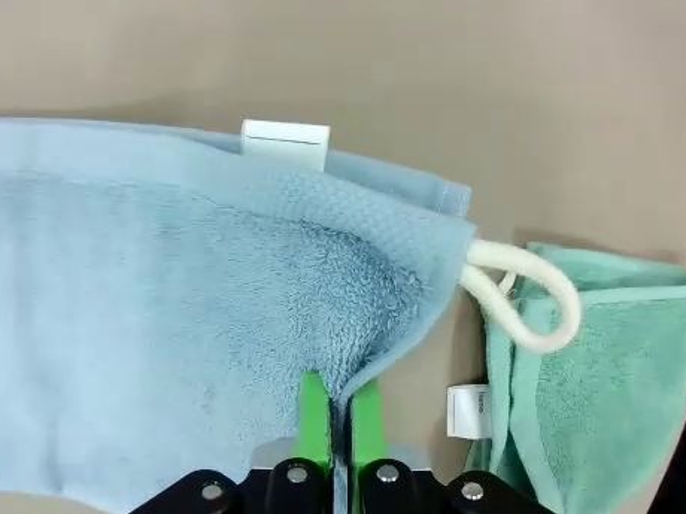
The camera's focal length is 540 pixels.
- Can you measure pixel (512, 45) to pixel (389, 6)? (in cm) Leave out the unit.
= 6.8
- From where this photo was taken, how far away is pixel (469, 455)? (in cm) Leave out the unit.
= 30.1
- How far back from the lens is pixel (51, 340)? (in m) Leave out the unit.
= 0.191
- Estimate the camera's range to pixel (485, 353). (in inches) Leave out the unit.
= 11.3
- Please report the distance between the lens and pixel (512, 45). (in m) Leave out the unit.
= 0.246
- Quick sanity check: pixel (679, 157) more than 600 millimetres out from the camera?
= no
